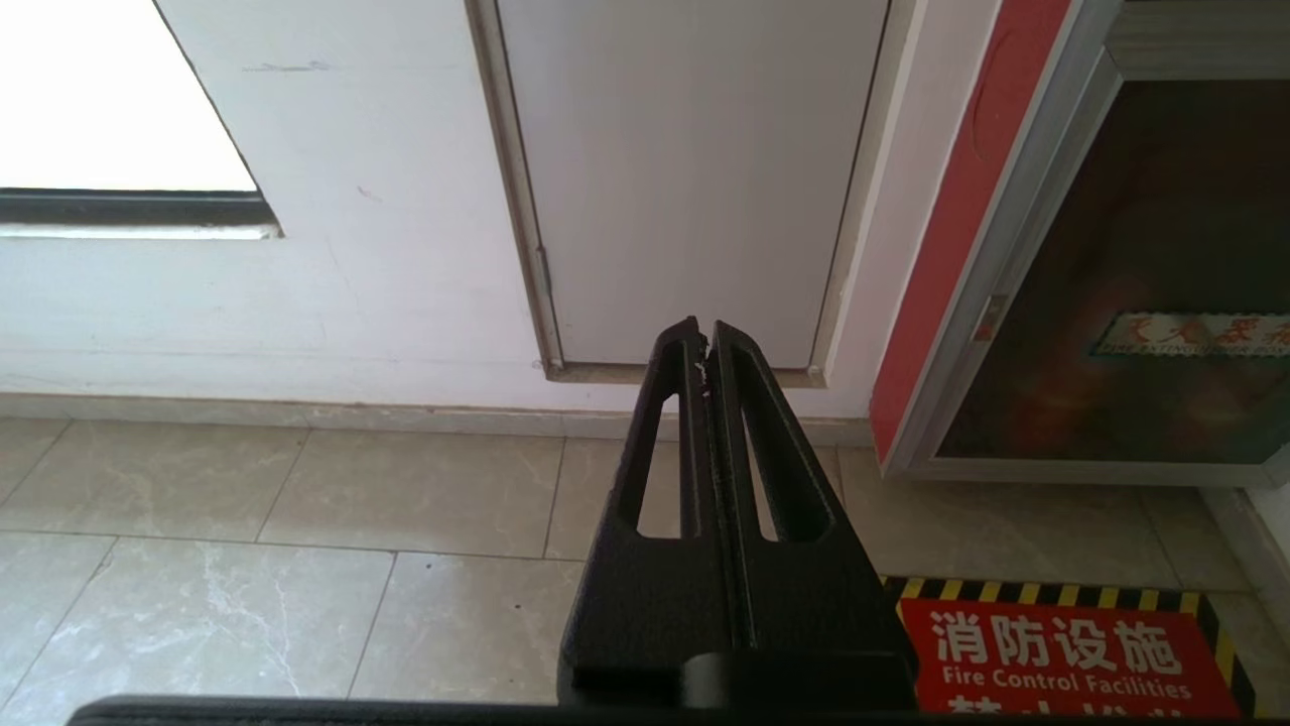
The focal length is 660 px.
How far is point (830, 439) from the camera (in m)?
1.411
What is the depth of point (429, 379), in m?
1.368
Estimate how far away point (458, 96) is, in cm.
91.2
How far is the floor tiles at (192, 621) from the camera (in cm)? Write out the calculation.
True size ≈ 60.1 cm
Edge pixels: (53, 635), (378, 603)
Size in pixels = sqrt((378 - 53)^2 + (635 - 603)^2) = 327 px
Depth = focal length * true size / size in pixels = 660 * 60.1 / 327 = 121.3 cm
